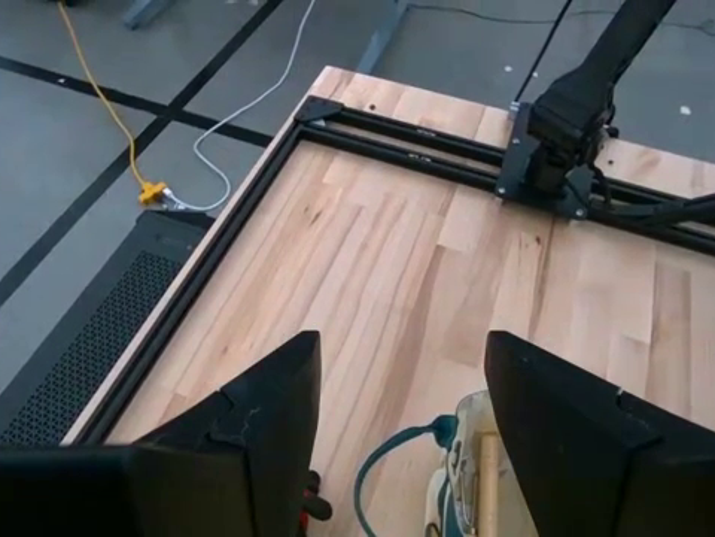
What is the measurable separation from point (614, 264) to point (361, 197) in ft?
1.15

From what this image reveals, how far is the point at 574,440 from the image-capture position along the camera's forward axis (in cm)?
6.9

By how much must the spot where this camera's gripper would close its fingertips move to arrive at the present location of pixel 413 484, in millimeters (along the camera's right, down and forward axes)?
(44, 194, 366)

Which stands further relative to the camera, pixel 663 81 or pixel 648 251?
pixel 663 81

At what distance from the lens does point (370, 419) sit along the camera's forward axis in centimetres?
51.1

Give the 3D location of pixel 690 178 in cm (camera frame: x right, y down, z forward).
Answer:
(50.0, -13.5, 71.3)

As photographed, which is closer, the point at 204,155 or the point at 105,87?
the point at 204,155

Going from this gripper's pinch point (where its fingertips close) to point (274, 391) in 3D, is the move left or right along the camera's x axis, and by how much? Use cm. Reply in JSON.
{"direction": "left", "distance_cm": 2.4}

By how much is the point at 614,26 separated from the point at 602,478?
59.7cm

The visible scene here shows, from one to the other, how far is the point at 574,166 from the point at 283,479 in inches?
25.36

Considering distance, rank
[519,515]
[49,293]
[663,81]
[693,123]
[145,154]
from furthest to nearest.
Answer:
[663,81] > [693,123] > [145,154] > [49,293] > [519,515]

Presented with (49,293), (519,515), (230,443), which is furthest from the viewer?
(49,293)

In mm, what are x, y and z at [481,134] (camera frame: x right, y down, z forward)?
(195, -209, 754)

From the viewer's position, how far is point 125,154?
1.93 m

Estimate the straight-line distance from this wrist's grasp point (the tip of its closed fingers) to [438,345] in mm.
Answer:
463

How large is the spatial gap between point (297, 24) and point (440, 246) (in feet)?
7.32

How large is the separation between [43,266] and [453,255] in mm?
1546

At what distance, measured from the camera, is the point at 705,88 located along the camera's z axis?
2.23 meters

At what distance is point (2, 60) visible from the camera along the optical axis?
7.402ft

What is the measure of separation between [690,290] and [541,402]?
2.159 feet

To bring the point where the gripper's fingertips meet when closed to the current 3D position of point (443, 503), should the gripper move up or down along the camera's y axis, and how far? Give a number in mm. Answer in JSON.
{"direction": "down", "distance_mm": 157}

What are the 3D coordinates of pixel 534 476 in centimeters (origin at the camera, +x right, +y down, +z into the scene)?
(3.1, 3.6, 8.2)

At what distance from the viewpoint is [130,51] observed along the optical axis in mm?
2306

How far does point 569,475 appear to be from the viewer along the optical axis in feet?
0.23

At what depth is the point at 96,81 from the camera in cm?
218.0

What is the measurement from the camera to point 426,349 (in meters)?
0.56

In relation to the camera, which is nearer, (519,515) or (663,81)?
(519,515)
